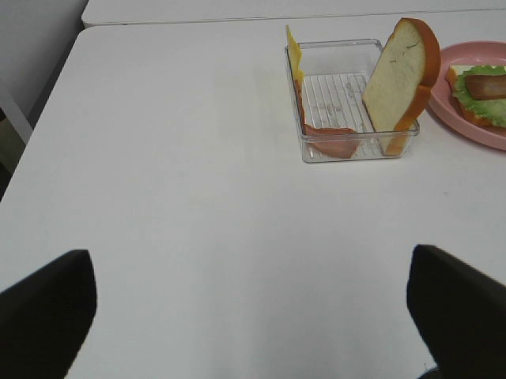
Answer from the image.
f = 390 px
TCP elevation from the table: 24.5 cm
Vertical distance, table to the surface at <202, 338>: 0.0 cm
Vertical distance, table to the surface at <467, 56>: 1.6 cm
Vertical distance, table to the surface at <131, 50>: 0.0 cm
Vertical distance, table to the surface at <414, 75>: 10.1 cm
